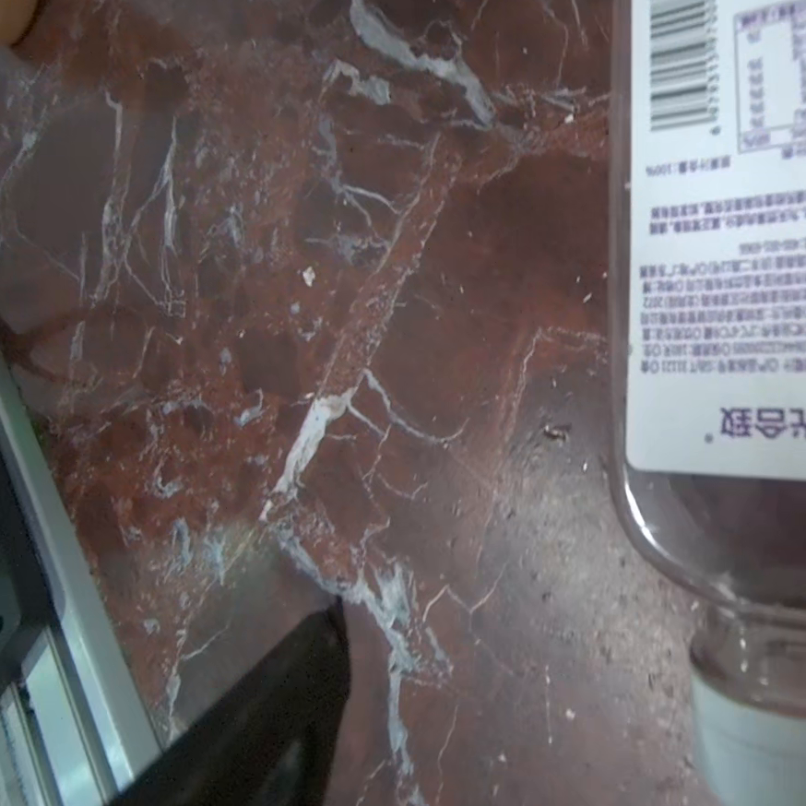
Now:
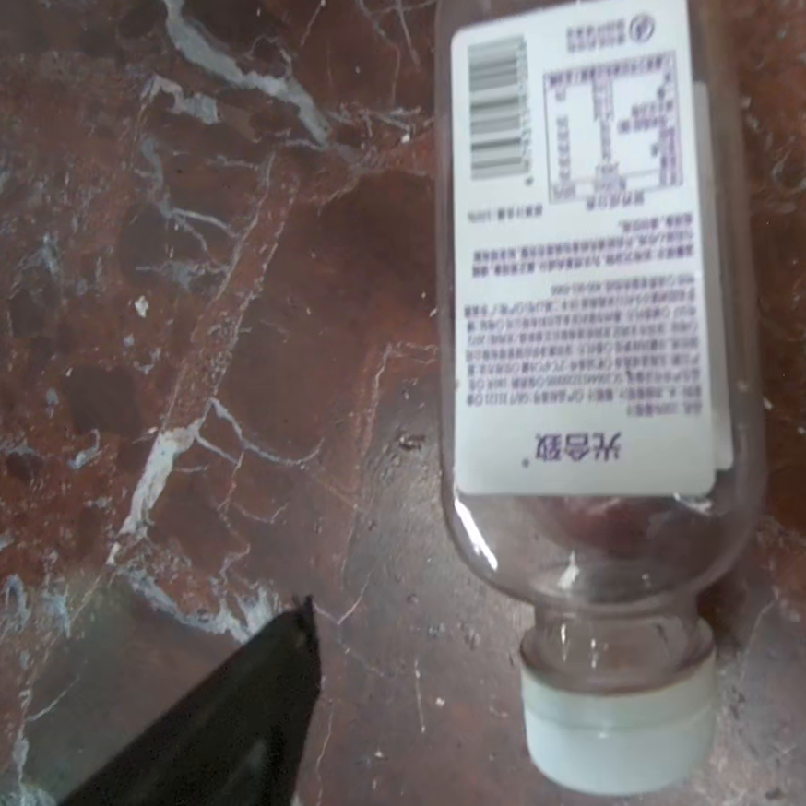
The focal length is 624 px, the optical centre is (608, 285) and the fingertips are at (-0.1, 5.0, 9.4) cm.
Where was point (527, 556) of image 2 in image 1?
[703, 546]
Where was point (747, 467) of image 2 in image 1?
out of view
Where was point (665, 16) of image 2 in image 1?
out of view
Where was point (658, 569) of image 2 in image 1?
out of view
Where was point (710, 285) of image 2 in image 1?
out of view
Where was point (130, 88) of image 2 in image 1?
[314, 71]
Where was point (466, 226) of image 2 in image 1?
[643, 181]
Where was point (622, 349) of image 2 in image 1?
out of view
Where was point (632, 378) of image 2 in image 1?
out of view
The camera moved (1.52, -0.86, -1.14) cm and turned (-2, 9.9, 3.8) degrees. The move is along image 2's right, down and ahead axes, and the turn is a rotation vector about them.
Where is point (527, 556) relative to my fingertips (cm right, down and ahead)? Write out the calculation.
In image 1: (703, 546)
Lens distortion: small
With the camera's turn undone = (703, 546) rotated by (2, -9.9, -3.8) degrees = (610, 514)
Shift in x = 610 − 527 = 83 px
Pixels from centre = 610 − 608 = 2 px
Depth = (focal length × move right − pixels from centre × move ahead) ÷ shift = (624 × 1.52 − 2 × (-1.14)) ÷ 83 = (948.48 − (-2.28)) ÷ 83 = 950.76 ÷ 83 = 11.5 cm
Right of the camera ≈ -1.5 cm
Down from the camera ≈ 4.6 cm
From the fingertips = (right, down, depth) − fingertips = (-1.5, 4.6, 11.5) − (-0.1, 5.0, 9.4) = (-1.4, -0.4, 2.1) cm
Would the fingertips close on that exact spot? no
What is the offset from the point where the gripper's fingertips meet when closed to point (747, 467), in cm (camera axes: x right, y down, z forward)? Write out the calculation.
In image 1: out of view, so can't triangulate
Depth ≈ 11.6 cm
Right of the camera ≈ 2.6 cm
Down from the camera ≈ 3.2 cm
From the fingertips = (right, down, depth) − fingertips = (2.6, 3.2, 11.6) − (-0.1, 5.0, 9.4) = (2.7, -1.8, 2.2) cm
Would the fingertips close on that exact spot? no
